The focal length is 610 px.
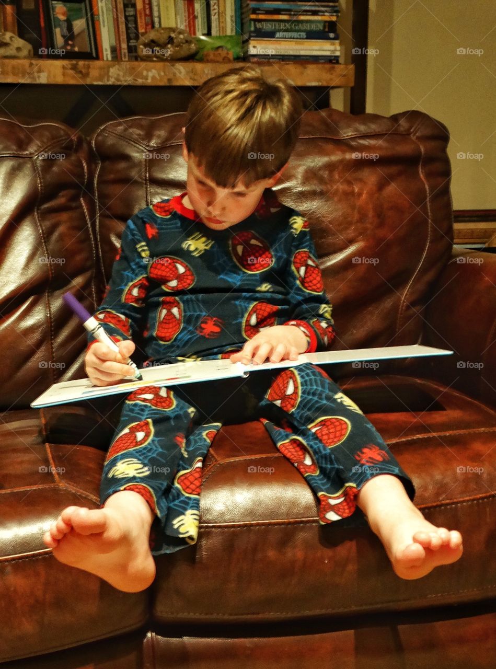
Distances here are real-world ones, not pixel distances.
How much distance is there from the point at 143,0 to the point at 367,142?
895 millimetres

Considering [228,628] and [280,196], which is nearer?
[228,628]

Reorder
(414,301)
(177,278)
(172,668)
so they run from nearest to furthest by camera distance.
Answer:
(172,668) → (177,278) → (414,301)

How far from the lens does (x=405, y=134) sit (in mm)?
1535

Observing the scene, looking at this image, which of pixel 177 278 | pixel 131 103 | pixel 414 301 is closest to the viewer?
pixel 177 278

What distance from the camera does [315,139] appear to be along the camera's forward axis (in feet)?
4.90

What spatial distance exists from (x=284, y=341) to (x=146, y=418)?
0.32m

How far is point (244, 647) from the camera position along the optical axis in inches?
38.9

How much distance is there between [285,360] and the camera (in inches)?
45.0

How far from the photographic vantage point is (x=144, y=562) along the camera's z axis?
0.84 metres

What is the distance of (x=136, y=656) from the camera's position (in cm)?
97

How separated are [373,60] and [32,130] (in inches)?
52.8

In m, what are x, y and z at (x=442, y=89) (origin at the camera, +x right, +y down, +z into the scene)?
(0.73, -0.92, 2.30)

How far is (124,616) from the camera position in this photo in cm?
91

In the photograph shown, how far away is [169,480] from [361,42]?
1763 millimetres

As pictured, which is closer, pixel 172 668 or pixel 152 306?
pixel 172 668

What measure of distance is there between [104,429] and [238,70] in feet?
2.53

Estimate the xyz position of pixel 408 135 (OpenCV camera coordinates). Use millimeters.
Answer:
(402, -497, 1533)

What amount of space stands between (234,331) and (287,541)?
468 mm

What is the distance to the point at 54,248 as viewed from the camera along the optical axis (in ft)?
4.53

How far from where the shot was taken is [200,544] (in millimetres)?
908

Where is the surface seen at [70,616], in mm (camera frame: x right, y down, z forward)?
(-253, 401, 874)
